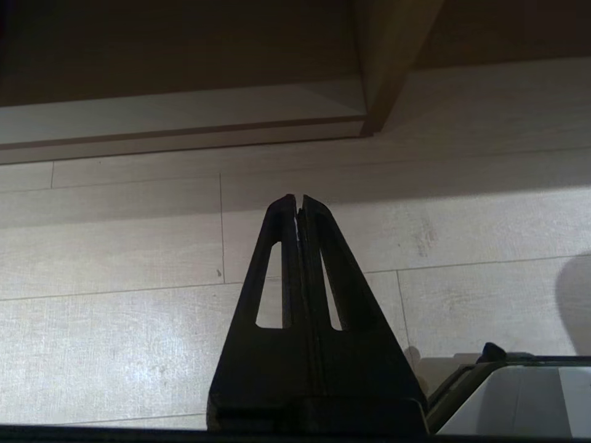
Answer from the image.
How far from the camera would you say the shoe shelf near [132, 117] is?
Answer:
65.7 centimeters
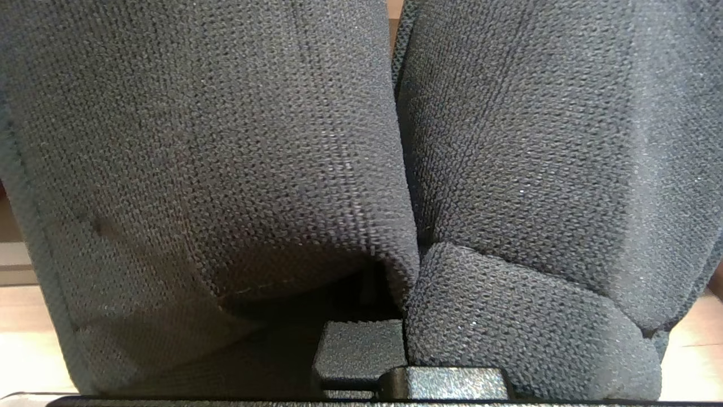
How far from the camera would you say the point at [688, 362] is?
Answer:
77.8 centimeters
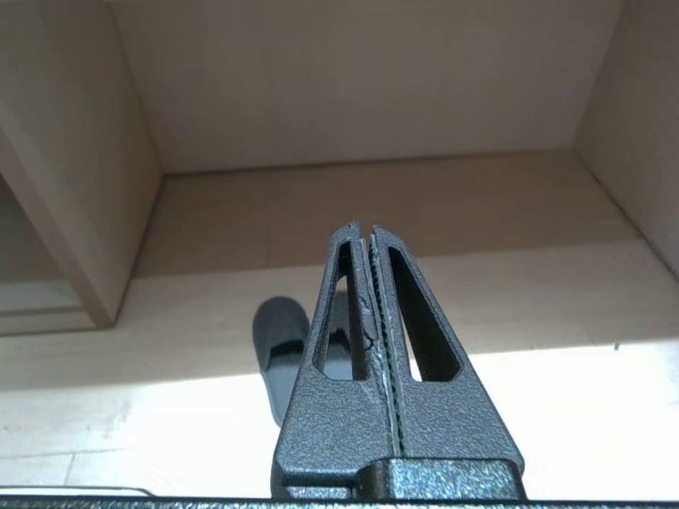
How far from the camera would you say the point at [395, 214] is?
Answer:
112.9 centimeters
